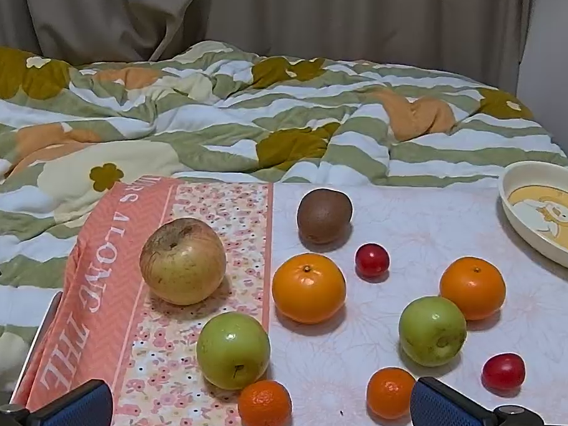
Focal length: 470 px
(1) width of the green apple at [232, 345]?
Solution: approx. 0.05 m
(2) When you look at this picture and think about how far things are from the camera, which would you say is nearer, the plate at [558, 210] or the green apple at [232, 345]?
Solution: the green apple
